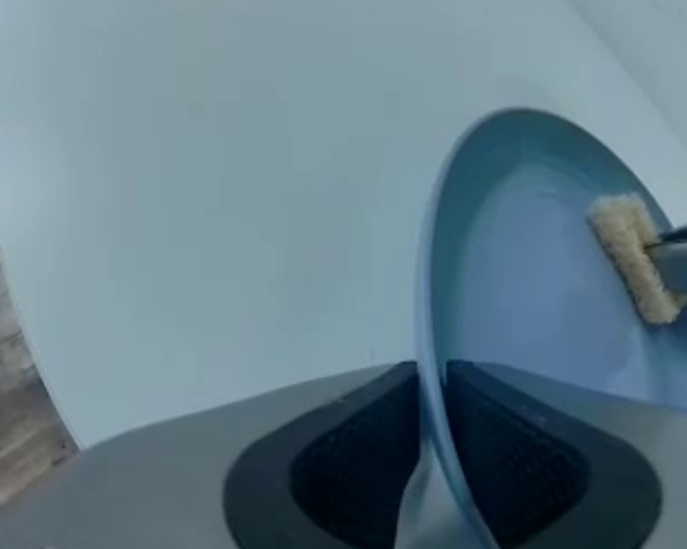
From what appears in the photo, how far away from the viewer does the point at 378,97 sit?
0.154m

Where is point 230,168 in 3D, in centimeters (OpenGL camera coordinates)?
(-4.1, 3.6, -11.8)

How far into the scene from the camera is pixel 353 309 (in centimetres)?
11.7

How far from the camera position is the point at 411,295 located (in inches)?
4.96

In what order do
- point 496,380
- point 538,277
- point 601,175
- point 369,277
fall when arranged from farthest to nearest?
point 601,175 > point 538,277 > point 369,277 > point 496,380

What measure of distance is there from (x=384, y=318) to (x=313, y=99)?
0.099 m

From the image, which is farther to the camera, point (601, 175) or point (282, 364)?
point (601, 175)

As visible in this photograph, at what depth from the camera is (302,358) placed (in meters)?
0.107

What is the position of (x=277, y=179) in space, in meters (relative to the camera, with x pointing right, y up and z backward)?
(-0.025, 0.034, -0.123)

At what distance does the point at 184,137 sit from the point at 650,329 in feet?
0.884

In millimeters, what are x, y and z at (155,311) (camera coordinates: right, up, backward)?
(-54, -12, -98)

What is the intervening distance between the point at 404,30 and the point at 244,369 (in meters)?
0.216

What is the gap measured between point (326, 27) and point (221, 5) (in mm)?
57

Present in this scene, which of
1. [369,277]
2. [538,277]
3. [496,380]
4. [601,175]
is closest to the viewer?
[496,380]

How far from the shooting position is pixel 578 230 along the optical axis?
0.549ft

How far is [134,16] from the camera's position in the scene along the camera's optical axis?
0.390ft

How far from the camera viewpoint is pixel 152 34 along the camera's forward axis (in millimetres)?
120

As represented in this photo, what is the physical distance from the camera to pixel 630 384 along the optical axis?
144mm

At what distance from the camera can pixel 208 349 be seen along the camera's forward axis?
10.0cm

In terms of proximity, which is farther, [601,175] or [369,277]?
[601,175]

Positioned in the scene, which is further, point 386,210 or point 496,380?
point 386,210

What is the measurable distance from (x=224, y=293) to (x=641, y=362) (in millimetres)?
221

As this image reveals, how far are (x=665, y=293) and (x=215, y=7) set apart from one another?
303 millimetres
